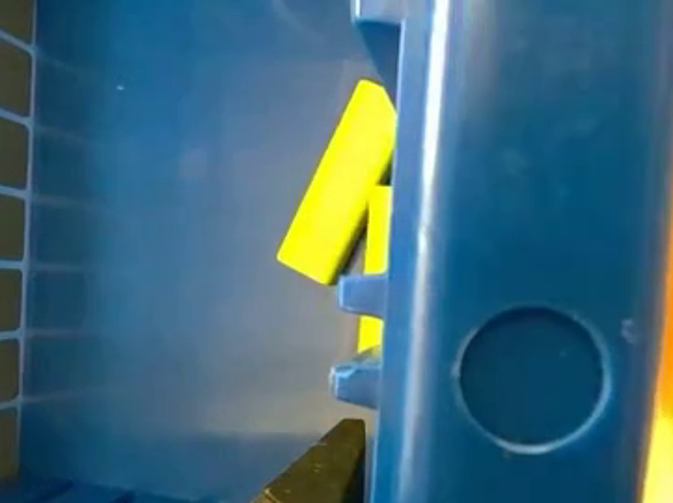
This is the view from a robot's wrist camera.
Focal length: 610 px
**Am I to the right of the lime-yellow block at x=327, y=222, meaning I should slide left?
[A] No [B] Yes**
B

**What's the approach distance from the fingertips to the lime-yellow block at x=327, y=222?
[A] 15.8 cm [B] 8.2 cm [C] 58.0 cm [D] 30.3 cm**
A

